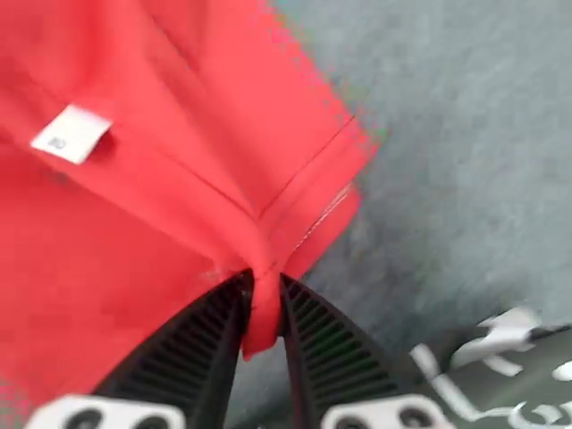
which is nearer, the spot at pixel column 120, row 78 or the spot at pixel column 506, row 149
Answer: spot at pixel column 120, row 78
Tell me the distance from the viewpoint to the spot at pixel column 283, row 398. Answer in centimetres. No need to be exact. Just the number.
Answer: 20
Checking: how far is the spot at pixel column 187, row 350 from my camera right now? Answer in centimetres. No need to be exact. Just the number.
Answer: 9
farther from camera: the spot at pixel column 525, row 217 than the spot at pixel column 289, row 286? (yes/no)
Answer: Yes.
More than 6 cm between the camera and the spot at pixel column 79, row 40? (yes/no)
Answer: Yes.
